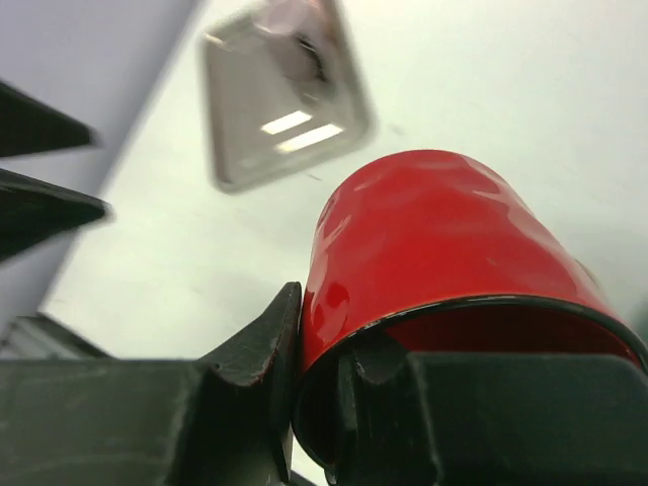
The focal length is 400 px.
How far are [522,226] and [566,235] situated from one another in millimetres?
381

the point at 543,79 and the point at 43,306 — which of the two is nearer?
the point at 543,79

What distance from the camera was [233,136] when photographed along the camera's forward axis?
0.642 meters

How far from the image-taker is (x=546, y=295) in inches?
3.23

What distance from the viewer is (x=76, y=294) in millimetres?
657

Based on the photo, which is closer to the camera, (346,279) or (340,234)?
(346,279)

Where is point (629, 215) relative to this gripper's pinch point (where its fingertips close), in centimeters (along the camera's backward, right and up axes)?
(-25.9, 32.1, 4.6)

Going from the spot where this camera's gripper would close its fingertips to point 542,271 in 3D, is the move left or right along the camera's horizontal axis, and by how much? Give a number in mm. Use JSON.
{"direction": "right", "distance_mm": 52}

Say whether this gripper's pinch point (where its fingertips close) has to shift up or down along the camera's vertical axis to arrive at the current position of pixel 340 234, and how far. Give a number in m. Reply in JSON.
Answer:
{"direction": "up", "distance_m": 0.021}

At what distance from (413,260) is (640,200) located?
443mm

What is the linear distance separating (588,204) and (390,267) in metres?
0.429

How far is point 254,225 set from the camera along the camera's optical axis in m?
0.571

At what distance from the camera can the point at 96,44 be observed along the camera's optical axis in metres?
0.660

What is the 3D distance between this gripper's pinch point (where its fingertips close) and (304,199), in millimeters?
414

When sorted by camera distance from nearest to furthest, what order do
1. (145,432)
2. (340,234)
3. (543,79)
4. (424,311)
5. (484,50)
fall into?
(145,432) → (424,311) → (340,234) → (543,79) → (484,50)

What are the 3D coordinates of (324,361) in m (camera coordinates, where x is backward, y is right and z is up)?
(-0.091, 0.001, -0.027)

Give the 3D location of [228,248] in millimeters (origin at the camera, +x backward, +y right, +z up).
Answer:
(-575, -135, -10)

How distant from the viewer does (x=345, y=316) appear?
9.2 centimetres

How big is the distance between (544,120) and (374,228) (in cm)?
46.0

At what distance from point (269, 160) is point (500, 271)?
1.776ft

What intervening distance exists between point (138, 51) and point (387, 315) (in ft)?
2.678

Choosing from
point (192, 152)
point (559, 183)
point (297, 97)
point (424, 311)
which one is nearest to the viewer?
point (424, 311)

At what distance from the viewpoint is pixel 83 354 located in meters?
0.598

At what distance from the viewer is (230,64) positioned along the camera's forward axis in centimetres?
70.3

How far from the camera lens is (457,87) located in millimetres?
528

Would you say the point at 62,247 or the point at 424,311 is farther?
the point at 62,247

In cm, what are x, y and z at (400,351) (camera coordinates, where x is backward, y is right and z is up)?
(-8.3, 1.6, -2.3)
